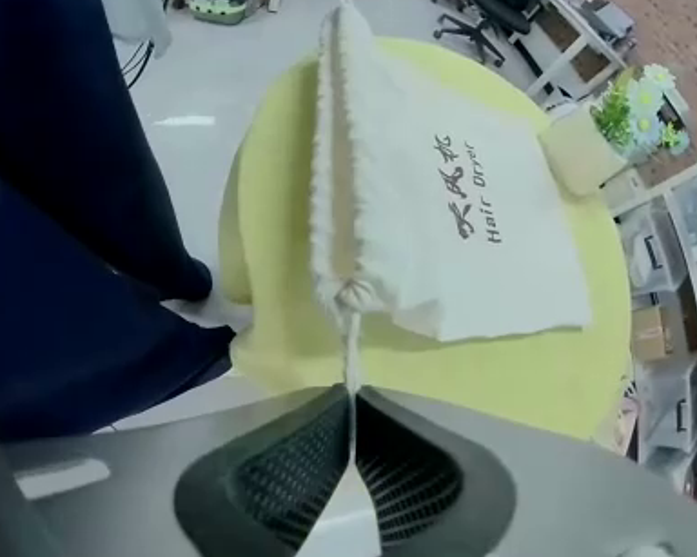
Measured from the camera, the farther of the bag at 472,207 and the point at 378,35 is the point at 378,35.
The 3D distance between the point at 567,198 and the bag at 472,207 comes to 7.2 inches.
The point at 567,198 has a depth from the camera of 10.8 inches.
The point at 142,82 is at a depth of 31.6 inches.
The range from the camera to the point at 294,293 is 6.3 inches.
